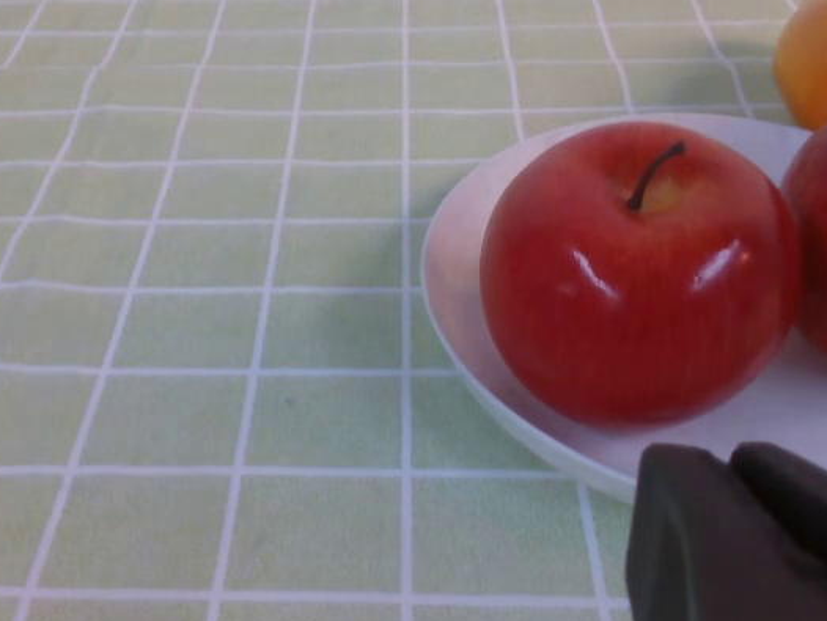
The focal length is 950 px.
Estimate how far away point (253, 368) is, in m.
0.301
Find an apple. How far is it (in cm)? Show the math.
Position in the image: (642, 247)
Edges: (480, 274), (799, 274)
Size in the image = 799 − 480 = 319 px
Physical size ≈ 7.8 cm
Distance from the camera = focal length × physical size / size in the image = 950 × 7.8 / 319 = 23.2 cm
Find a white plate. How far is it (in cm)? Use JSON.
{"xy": [799, 407], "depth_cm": 27.8}
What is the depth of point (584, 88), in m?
0.426
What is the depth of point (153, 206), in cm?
37.1
